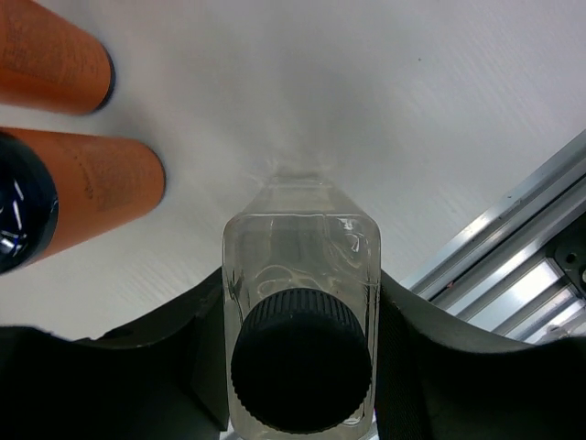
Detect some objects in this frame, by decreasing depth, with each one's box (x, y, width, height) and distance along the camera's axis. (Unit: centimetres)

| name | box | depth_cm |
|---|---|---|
| orange bottle | [0, 0, 115, 115] | 17.3 |
| orange bottle | [0, 128, 165, 145] | 13.5 |

